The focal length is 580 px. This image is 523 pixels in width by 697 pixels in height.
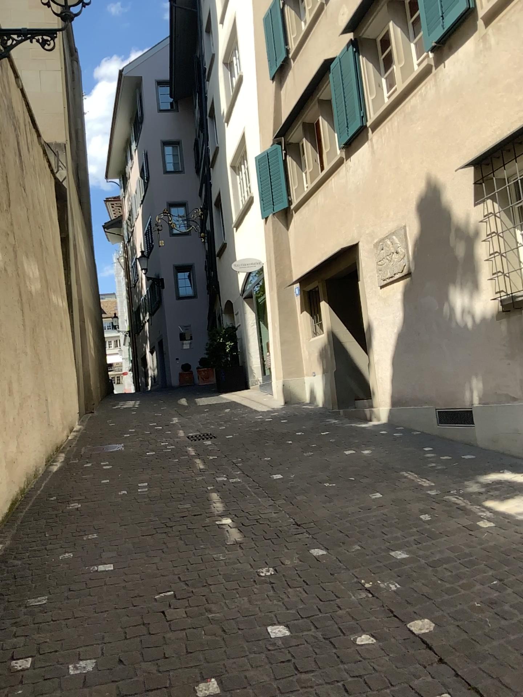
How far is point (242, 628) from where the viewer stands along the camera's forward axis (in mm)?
2758

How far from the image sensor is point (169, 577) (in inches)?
132

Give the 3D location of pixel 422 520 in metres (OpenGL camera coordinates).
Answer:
(1.11, -1.21, -4.05)

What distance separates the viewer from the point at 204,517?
4387 mm

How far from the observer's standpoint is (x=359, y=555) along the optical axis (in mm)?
3553

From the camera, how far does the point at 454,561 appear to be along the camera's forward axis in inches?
133

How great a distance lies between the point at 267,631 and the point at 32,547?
1972 millimetres

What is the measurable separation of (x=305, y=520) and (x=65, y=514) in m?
1.88

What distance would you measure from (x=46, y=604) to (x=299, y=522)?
1.79 meters

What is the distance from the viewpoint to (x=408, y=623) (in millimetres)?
2736

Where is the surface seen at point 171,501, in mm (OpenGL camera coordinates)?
(-754, -1282, -4824)

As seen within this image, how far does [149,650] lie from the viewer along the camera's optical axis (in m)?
2.61

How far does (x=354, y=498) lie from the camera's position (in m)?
4.64

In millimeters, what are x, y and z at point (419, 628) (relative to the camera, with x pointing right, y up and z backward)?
(725, -1305, -2686)

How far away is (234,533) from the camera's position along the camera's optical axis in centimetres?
403
